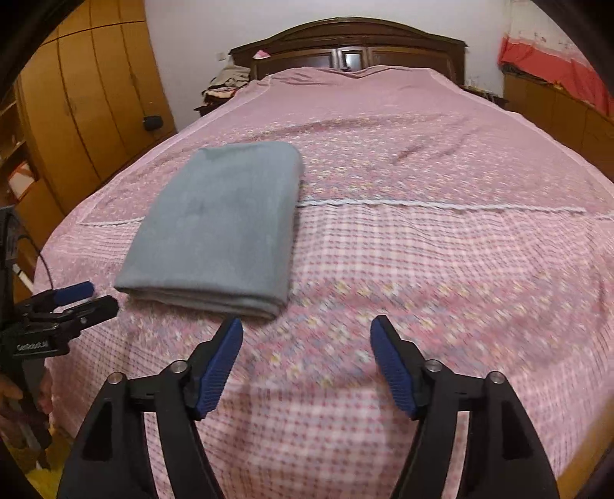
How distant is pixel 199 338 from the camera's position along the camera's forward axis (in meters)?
0.16

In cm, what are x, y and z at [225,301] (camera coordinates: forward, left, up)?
(15.2, 5.6, -3.2)

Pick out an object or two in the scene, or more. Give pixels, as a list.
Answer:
- dark wooden headboard (345, 42)

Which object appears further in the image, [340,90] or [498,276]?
[340,90]

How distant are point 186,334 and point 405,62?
2253 mm

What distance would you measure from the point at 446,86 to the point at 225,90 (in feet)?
5.49

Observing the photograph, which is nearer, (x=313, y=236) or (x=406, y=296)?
(x=406, y=296)

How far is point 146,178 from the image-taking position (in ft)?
1.31

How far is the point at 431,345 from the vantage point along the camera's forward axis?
0.419 feet

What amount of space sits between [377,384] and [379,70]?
1845 mm

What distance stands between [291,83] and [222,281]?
1.59 metres

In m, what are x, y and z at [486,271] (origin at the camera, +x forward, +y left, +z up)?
(0.146, -0.140, -0.013)

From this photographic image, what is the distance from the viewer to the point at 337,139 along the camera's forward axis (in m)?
0.33

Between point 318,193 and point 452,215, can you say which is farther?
point 318,193

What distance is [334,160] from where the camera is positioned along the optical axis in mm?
289

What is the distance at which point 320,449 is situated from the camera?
103 mm

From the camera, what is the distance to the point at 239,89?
1487mm

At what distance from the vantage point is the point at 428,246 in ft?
0.57
